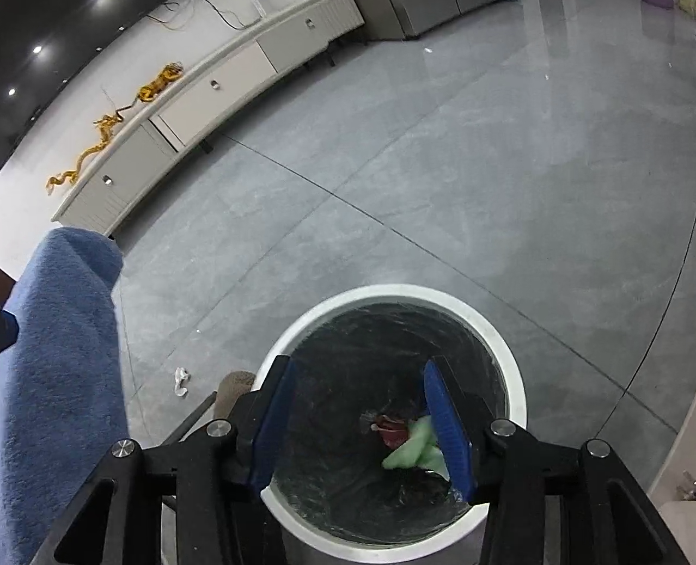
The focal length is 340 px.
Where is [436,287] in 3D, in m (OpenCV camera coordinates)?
(0.163, 0.009, 0.605)

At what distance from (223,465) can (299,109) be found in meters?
1.493

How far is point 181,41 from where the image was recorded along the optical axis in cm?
119.8

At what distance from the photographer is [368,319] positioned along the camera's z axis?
1.143ft

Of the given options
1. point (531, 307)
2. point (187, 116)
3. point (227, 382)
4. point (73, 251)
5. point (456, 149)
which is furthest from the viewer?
point (187, 116)

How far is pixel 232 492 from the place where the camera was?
0.216 feet

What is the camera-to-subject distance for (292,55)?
1.347m

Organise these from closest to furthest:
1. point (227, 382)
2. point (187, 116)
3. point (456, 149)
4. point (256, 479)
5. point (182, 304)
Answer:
1. point (256, 479)
2. point (227, 382)
3. point (456, 149)
4. point (182, 304)
5. point (187, 116)

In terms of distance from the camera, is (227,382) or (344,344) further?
(227,382)

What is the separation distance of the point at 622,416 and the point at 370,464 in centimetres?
38.3

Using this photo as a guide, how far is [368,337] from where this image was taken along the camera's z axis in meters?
0.374

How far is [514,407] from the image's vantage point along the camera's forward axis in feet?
0.712

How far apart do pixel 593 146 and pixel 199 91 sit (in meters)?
1.496

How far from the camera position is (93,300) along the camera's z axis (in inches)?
13.67

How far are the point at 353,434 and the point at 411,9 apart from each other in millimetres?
1736

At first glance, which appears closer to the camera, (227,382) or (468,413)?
(468,413)

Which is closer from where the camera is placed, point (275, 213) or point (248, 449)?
point (248, 449)

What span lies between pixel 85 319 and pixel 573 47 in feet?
5.531

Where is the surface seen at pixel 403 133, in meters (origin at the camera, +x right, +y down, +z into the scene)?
(0.162, -0.443, 0.914)

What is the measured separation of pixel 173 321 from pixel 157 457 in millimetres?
934

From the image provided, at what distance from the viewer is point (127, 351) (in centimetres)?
92.0

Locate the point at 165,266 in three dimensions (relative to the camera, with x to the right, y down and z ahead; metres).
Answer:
(-0.654, -0.054, 1.072)

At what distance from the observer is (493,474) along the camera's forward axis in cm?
6.7
